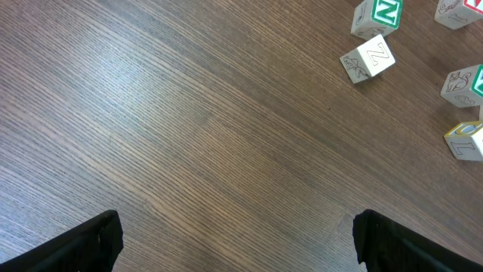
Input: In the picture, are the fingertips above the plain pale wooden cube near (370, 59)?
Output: no
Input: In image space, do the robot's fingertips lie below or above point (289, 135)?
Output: below
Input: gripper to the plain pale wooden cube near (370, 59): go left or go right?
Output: right
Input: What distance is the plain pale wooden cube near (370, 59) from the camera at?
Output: 22.4 cm
